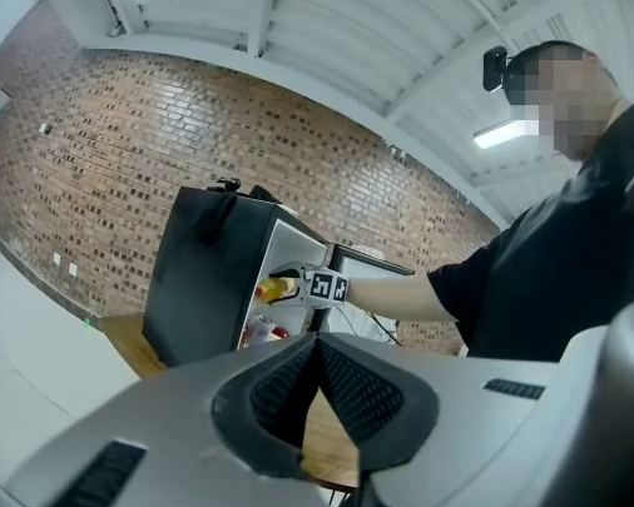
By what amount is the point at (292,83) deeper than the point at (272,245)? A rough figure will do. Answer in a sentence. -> It's 0.6 m deeper.
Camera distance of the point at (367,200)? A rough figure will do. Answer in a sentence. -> The camera is 1.6 m from the point at (367,200).
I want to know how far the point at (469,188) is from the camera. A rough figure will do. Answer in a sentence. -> The depth is 2.1 m.
